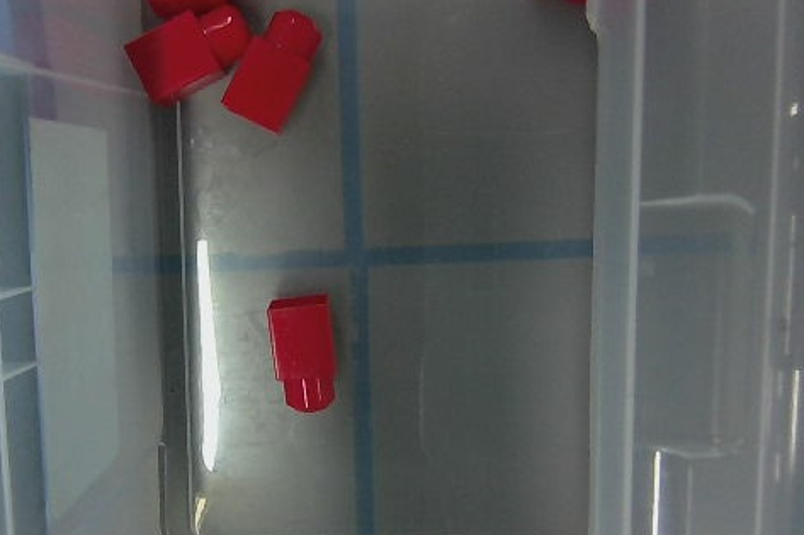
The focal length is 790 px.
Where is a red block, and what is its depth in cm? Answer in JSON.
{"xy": [301, 335], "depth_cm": 39.4}
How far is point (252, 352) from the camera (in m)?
0.431
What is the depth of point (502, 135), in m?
0.412
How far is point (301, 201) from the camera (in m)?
0.420
